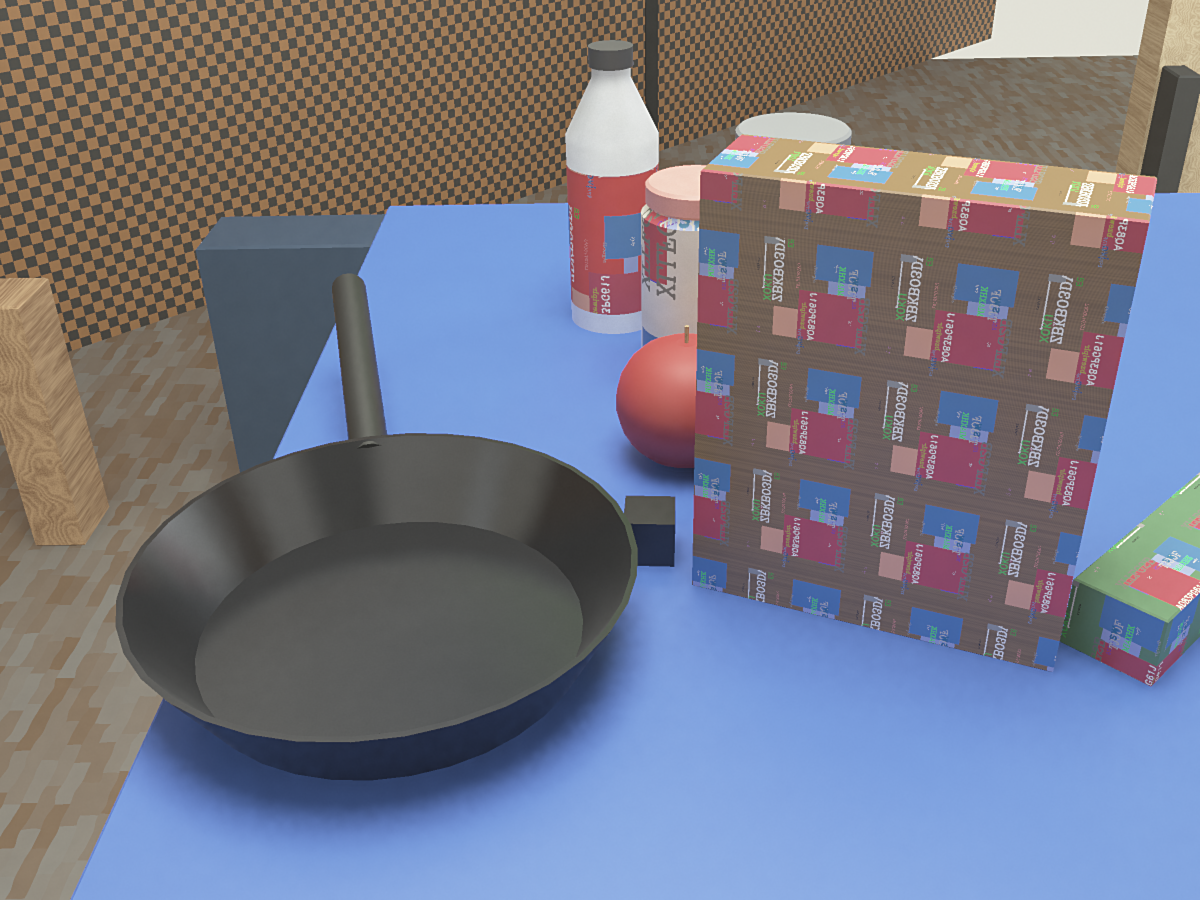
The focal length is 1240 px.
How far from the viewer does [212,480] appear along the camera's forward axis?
2347mm

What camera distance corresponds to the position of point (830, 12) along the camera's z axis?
442.6cm

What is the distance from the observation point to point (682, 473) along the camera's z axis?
0.730 metres

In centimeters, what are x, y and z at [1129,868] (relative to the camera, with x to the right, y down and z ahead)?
(20.3, 16.1, 47.7)

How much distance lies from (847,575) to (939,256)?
16.7 cm

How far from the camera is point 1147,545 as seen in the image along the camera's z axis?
0.593 metres

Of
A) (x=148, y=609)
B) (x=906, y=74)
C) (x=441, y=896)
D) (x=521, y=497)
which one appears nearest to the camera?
(x=441, y=896)

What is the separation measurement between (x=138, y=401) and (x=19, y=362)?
64.4 cm

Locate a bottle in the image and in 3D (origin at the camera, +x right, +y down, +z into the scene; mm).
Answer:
(608, 192), at (6, -174, 841)

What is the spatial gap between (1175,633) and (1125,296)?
17.3 cm

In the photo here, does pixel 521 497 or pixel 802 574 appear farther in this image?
pixel 521 497

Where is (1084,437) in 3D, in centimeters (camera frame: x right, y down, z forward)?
(20.0, -0.5, 51.2)

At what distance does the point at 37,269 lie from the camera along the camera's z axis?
2.724 meters

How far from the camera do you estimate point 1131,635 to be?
560 mm

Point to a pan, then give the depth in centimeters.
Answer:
(378, 591), 63.1 centimeters

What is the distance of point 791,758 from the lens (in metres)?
0.530

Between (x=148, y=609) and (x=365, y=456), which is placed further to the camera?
(x=365, y=456)

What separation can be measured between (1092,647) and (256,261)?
65.56 inches

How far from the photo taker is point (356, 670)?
1.900ft
